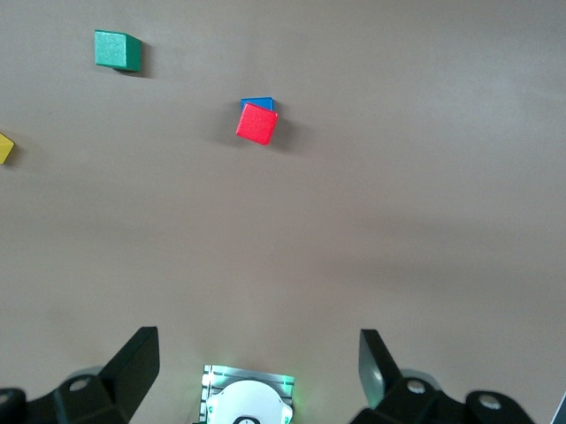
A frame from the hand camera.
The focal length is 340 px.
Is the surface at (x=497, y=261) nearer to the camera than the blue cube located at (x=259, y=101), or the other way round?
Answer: The blue cube located at (x=259, y=101).
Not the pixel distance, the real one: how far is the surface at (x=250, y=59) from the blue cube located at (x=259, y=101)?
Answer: 0.083 m.
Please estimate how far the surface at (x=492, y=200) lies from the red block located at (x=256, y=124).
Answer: 0.447 m.
